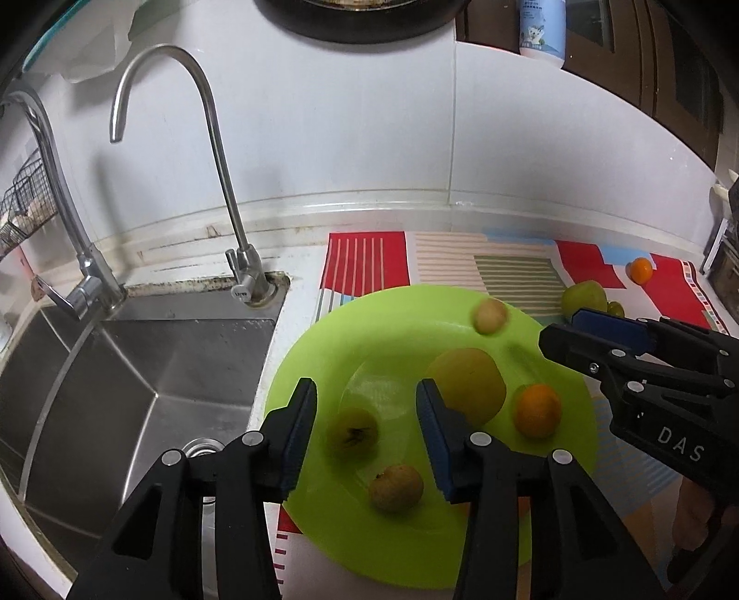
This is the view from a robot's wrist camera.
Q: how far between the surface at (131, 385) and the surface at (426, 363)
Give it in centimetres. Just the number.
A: 48.4
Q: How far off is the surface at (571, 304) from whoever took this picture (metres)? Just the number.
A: 0.208
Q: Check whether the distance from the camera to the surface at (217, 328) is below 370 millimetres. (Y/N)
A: Y.
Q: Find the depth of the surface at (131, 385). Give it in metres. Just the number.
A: 0.355
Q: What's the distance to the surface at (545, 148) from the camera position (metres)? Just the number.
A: 0.254
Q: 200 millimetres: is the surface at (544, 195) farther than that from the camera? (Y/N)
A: Y.
